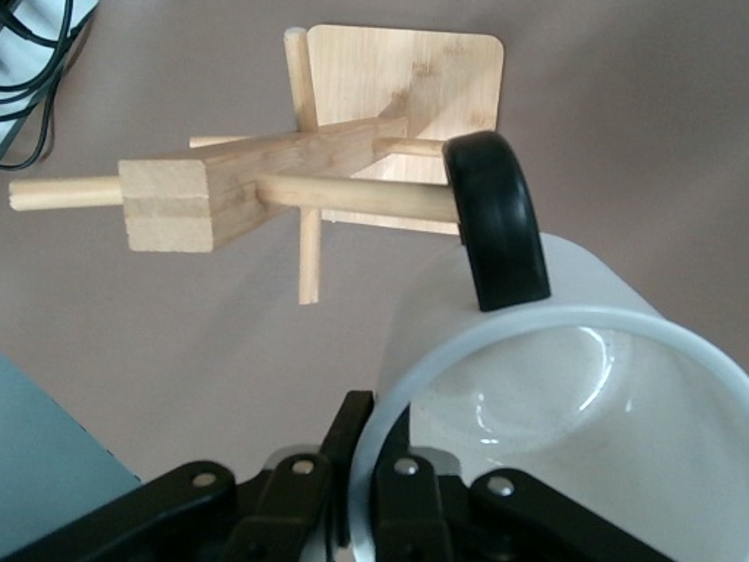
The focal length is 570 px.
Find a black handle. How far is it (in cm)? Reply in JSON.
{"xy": [499, 229], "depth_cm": 11.7}
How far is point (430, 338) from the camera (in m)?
0.124
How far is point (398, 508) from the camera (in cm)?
9.9
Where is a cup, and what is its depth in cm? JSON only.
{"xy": [577, 390], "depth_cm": 19.8}
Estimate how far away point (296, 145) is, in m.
0.210
